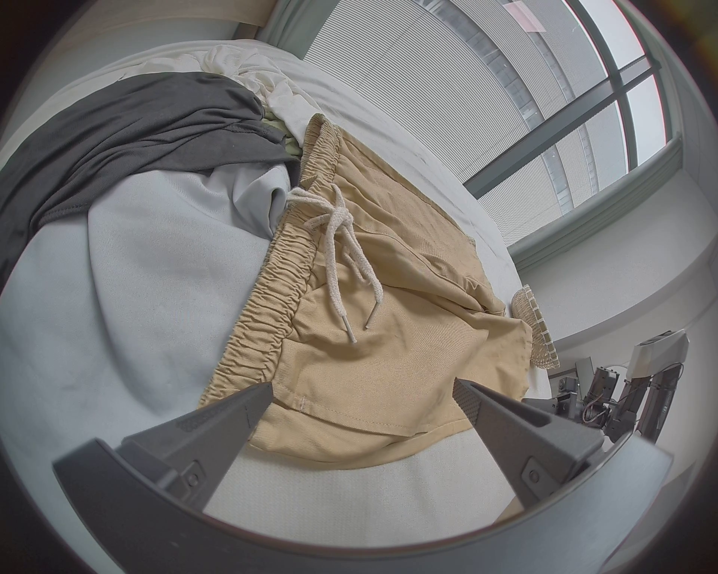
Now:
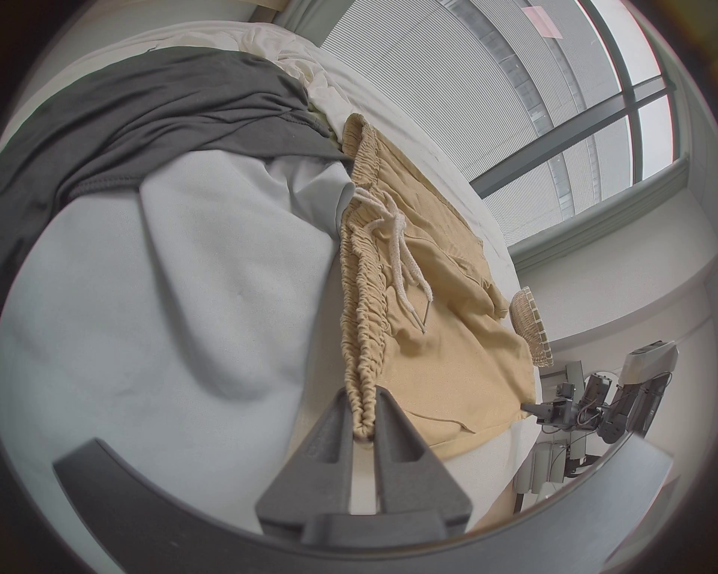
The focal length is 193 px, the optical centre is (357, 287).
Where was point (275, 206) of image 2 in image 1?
[205, 218]
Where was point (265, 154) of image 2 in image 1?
[201, 167]
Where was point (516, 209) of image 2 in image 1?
[513, 207]
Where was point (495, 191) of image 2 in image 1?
[490, 190]
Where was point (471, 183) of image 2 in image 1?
[465, 184]
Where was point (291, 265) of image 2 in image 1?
[217, 274]
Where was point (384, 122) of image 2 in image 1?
[362, 126]
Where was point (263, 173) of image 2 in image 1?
[198, 186]
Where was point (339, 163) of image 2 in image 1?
[281, 165]
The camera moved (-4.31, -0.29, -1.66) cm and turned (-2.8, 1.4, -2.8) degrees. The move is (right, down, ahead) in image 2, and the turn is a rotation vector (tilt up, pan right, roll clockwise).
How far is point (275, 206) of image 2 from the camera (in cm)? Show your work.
In image 1: (205, 218)
Lens distortion: too large to triangulate
Depth by eye: about 10.7 cm
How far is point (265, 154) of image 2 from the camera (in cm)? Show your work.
In image 1: (201, 167)
Lens distortion: too large to triangulate
Depth by eye: about 10.3 cm
